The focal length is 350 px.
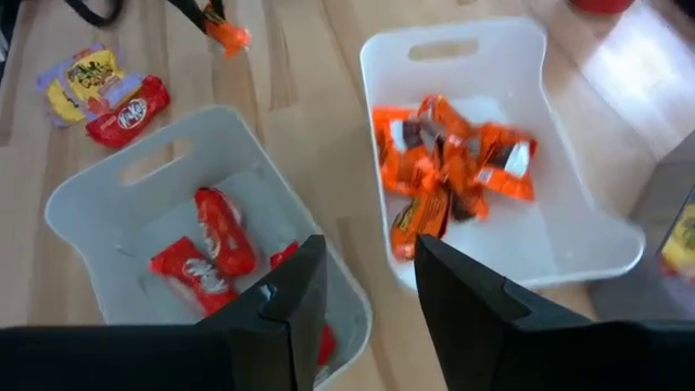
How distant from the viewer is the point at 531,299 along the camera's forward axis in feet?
0.22

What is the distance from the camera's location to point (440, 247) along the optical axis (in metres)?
0.10

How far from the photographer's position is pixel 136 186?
0.860ft

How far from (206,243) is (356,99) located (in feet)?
0.62

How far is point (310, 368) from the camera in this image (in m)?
0.08

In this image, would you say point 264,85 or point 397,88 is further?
point 264,85

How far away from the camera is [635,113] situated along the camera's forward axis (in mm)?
317

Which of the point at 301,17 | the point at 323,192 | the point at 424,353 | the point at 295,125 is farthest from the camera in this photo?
the point at 301,17

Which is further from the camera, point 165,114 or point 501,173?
point 165,114

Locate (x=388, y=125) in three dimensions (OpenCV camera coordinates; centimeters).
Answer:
(3.5, -5.6, 29.0)

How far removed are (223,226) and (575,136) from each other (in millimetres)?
309

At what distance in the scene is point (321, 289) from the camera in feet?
0.28

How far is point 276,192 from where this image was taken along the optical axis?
0.949 feet

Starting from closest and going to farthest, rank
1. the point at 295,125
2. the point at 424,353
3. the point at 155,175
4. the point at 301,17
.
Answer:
1. the point at 424,353
2. the point at 155,175
3. the point at 295,125
4. the point at 301,17

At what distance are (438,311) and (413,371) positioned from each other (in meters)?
0.18

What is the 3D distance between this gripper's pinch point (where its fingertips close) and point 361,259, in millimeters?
171

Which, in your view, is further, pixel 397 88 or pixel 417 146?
pixel 397 88

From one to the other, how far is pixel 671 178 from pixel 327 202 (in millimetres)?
254

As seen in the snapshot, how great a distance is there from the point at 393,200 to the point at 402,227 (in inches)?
1.12

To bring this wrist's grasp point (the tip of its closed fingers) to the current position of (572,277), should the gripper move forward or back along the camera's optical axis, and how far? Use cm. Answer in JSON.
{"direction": "forward", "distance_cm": 7.2}

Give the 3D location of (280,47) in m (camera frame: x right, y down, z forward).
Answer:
(-0.070, -0.159, 0.384)

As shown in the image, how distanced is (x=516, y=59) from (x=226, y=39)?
264 mm

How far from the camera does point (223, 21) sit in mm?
343

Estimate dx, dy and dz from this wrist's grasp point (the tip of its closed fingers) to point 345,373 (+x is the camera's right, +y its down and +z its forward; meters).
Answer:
(-0.010, 0.104, 0.132)

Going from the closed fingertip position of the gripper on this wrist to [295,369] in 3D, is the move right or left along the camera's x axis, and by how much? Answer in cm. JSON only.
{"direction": "left", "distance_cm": 1.9}

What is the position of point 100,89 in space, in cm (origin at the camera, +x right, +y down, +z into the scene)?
(-24.5, -10.4, 35.1)

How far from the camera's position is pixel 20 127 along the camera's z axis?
1.177 feet
